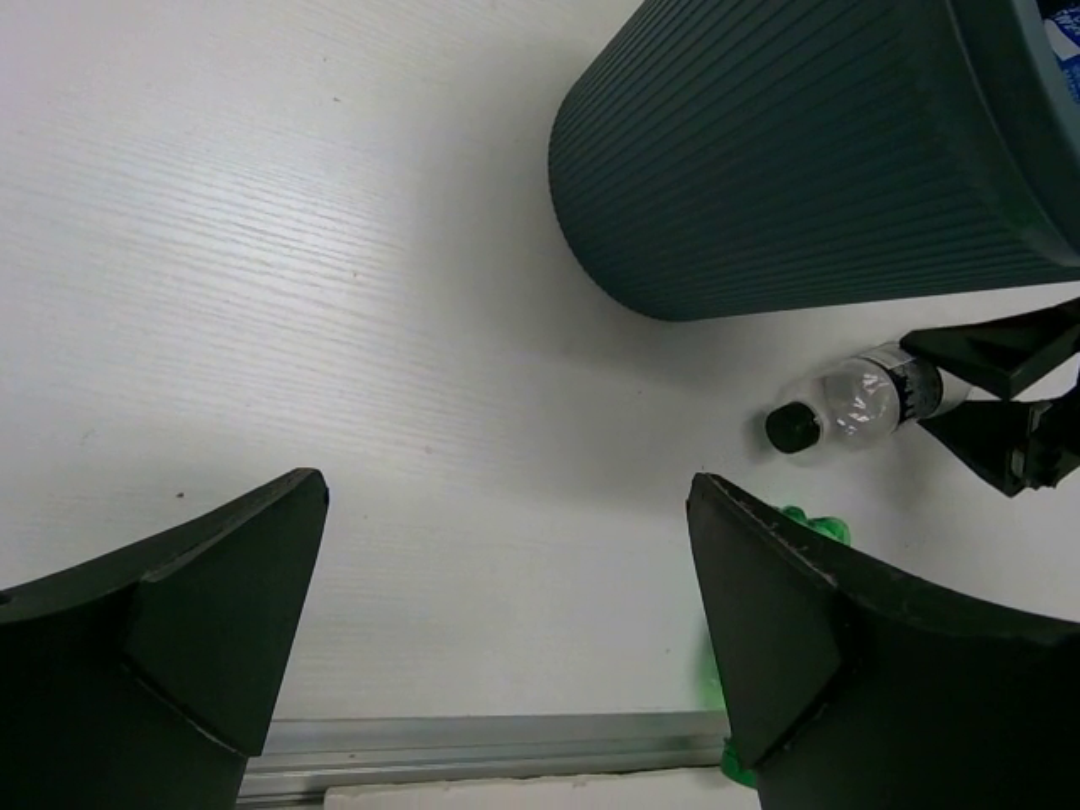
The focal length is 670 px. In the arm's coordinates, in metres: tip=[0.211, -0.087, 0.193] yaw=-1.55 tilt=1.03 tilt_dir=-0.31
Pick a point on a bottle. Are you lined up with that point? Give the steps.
Bottle: at (849, 405)
Where the gripper would land if it went straight down: (332, 467)
Gap right in the picture: about 0.293 m
Gap up in the picture: about 0.036 m
Picture right, in the arm's axes = (cos(yaw), sin(yaw)) = (cos(-1.55), sin(-1.55)) = (0.021, -1.000)
Picture up, in the arm's axes = (-sin(yaw), cos(yaw)) = (1.000, 0.021)
Move = gap right * picture right + gap up * picture up = 0.293 * (0.021, -1.000) + 0.036 * (1.000, 0.021) = (0.042, -0.292) m
Goal = tip + move = (0.211, -0.087) + (0.042, -0.292) = (0.253, -0.379) m
Distance to move = sqrt(0.042^2 + (-0.292)^2) = 0.295 m
Lined up (within 0.02 m)? 0.295 >= 0.02, so no
